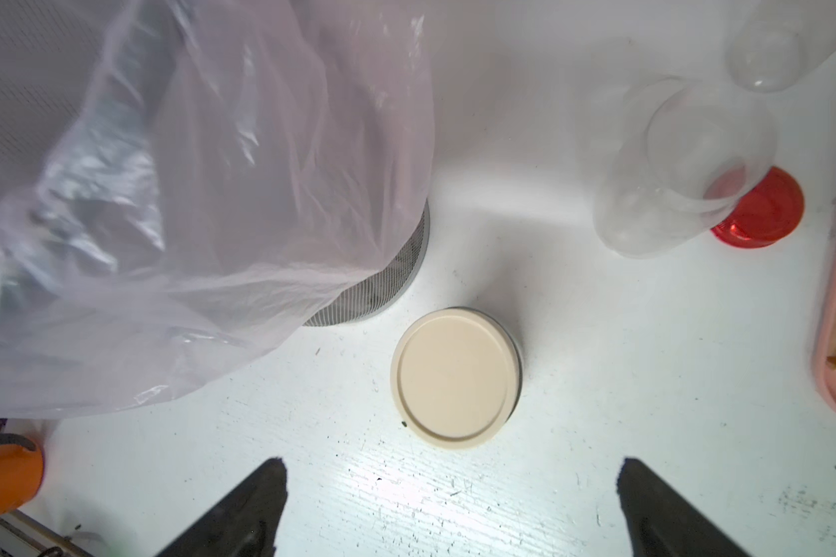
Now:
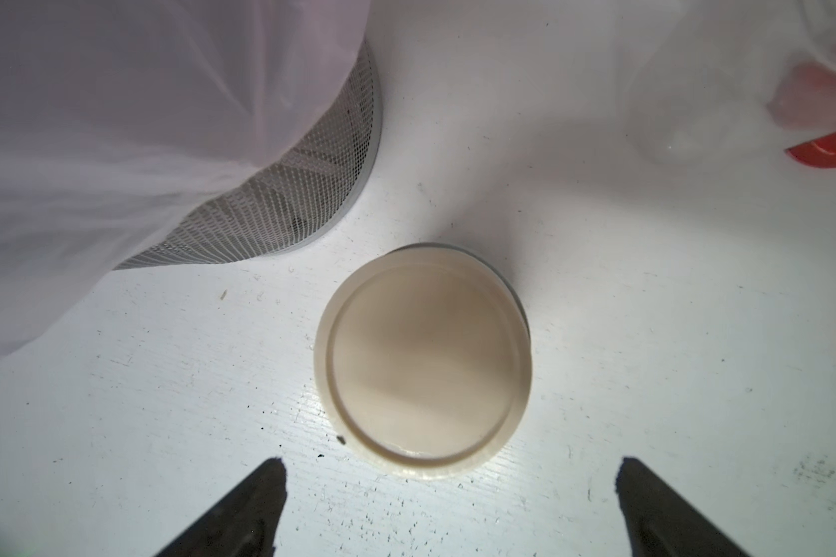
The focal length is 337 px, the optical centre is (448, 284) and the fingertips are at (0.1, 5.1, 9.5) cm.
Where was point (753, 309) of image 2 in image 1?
[714, 356]
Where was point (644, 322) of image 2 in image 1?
[627, 368]
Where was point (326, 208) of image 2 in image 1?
[394, 289]
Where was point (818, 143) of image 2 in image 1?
[734, 230]
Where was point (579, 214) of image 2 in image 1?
[569, 287]
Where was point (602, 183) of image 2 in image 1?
[583, 265]
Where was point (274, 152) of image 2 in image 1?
[385, 264]
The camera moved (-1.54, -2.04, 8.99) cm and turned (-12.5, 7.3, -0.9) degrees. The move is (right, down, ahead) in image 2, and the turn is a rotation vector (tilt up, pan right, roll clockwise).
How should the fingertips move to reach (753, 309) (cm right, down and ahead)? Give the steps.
In image 1: (714, 356)
Lens distortion: small
With the camera's turn undone = (714, 356) rotated by (12.5, -7.3, 0.9) degrees = (645, 282)
Disparity in x = 645 - 753 = -108 px
Pixels from centre = 645 - 448 = 197 px
Depth = (focal length * move right - pixels from centre * move ahead) / disparity = (337 * (-1.54) - 197 * 8.99) / (-108) = (-518.98 - 1771.03) / (-108) = -2290.01 / (-108) = 21.2 cm
Right of the camera = (x - centre x) * depth / focal length = (753 - 448) * 21.2 / 337 = 19.2 cm
Down from the camera = (y - centre y) * depth / focal length = (309 - 284) * 21.2 / 337 = 1.6 cm
From the fingertips = (right, down, depth) - fingertips = (19.2, 1.6, 21.2) - (0.1, 5.1, 9.5) = (19.1, -3.5, 11.7) cm
Would the fingertips close on that exact spot? no
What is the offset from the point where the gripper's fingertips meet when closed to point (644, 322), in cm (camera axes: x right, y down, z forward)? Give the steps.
In image 1: (627, 368)
Lens distortion: small
With the camera's turn undone = (627, 368) rotated by (12.5, -7.3, 0.9) degrees = (570, 292)
Disparity in x = 570 - 644 = -74 px
Pixels from centre = 570 - 448 = 122 px
Depth = (focal length * move right - pixels from centre * move ahead) / disparity = (337 * (-1.54) - 122 * 8.99) / (-74) = (-518.98 - 1096.78) / (-74) = -1615.76 / (-74) = 21.8 cm
Right of the camera ≈ 12.6 cm
Down from the camera ≈ 2.3 cm
From the fingertips = (right, down, depth) - fingertips = (12.6, 2.3, 21.8) - (0.1, 5.1, 9.5) = (12.5, -2.8, 12.3) cm
Would the fingertips close on that exact spot? no
